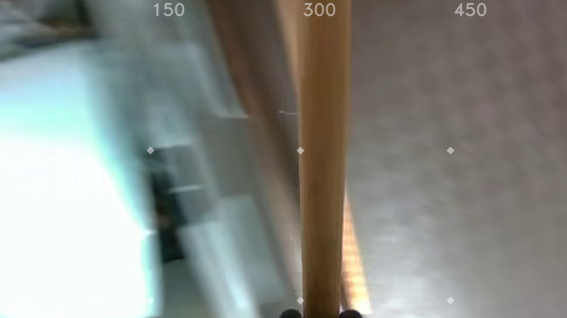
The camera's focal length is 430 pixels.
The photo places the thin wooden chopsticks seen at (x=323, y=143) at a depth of 7.0cm.
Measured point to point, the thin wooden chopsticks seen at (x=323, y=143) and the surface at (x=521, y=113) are 21.8cm apart.
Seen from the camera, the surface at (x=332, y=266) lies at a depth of 8.0cm.
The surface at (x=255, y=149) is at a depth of 24.8cm.
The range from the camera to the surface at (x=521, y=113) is 24.2cm.
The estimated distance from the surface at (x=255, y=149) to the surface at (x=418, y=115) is 9.7cm.
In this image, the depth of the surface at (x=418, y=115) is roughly 24.6cm.
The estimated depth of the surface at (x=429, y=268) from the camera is 25.9cm.
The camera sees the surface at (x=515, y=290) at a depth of 25.8cm.
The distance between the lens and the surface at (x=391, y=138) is 24.9cm.
